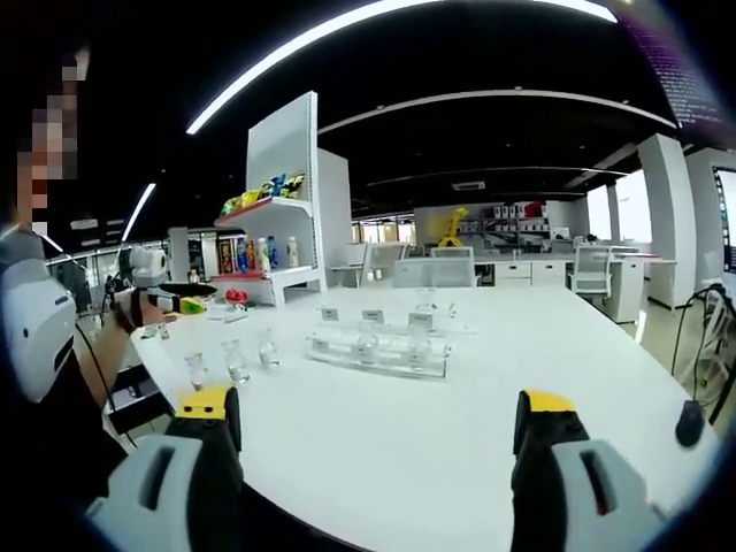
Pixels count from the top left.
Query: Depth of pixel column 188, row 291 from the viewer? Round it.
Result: 38 centimeters
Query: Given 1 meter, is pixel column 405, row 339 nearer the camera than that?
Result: Yep
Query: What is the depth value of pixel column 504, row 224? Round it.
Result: 527 centimeters
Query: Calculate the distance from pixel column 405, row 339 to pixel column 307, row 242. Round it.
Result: 106 centimeters
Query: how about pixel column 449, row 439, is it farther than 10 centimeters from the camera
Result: Yep
